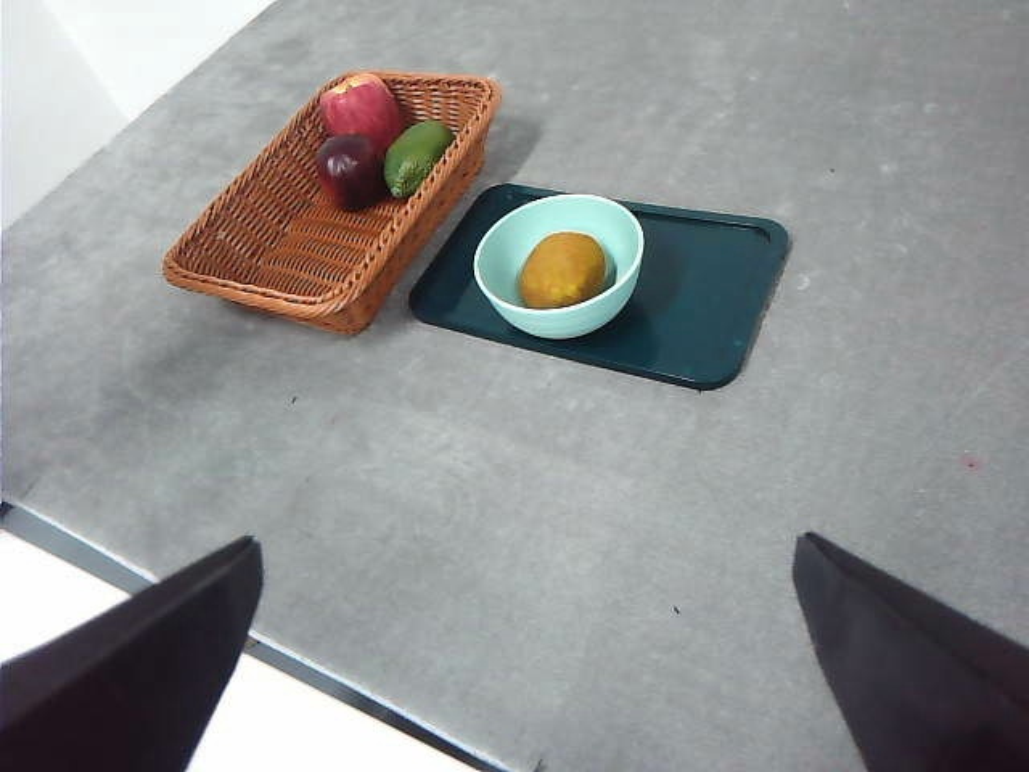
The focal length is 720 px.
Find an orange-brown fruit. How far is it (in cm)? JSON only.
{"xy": [563, 267], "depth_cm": 51.1}
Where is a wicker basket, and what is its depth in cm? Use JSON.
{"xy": [291, 259], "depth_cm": 64.4}
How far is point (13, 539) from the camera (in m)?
0.52
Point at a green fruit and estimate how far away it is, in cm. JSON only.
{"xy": [420, 156], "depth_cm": 61.6}
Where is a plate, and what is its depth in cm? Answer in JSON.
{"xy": [708, 307], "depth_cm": 52.0}
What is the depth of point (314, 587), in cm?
45.2
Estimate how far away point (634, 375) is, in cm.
50.3
